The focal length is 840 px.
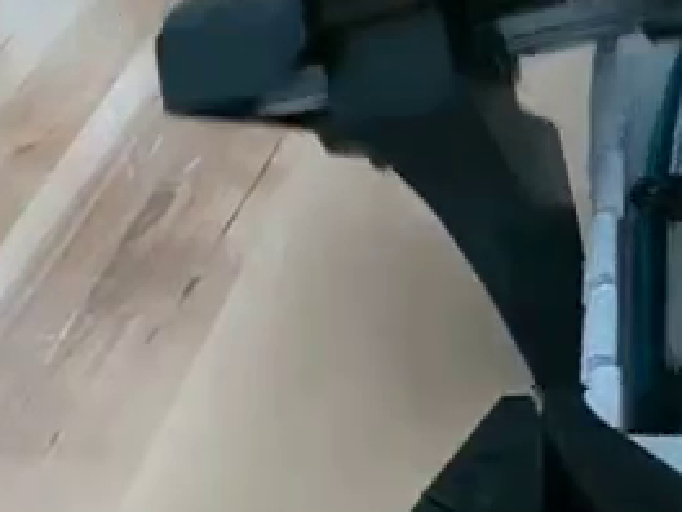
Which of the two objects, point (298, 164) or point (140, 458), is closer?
point (140, 458)

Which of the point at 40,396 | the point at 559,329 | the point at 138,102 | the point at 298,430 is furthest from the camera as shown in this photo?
the point at 138,102

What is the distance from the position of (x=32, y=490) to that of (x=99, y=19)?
7.51 inches

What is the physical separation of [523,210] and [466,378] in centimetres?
4.7

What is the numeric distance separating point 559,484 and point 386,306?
0.384 feet

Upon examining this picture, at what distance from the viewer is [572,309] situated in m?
0.15

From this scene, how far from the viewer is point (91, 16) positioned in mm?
334

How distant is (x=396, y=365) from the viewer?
18.9cm

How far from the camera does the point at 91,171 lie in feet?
0.90

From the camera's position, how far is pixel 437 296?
19.6cm

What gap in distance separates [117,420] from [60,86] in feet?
0.48

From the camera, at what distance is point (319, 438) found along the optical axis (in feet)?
0.61

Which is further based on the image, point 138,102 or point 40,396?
point 138,102

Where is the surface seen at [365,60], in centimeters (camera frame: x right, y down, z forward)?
(0.5, -3.3, 14.5)

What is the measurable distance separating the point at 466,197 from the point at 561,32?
0.03 meters

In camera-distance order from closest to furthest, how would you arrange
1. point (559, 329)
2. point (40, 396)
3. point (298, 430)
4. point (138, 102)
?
1. point (559, 329)
2. point (298, 430)
3. point (40, 396)
4. point (138, 102)

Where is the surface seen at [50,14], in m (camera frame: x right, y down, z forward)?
(-0.111, -0.094, 0.346)

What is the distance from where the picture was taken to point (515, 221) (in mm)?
150

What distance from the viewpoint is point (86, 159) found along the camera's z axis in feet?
0.92

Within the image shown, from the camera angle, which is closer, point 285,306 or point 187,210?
point 285,306

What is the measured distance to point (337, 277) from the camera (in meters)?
0.21

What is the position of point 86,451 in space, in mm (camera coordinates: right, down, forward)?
(-59, 46, 207)

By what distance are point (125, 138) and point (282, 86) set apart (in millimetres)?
140
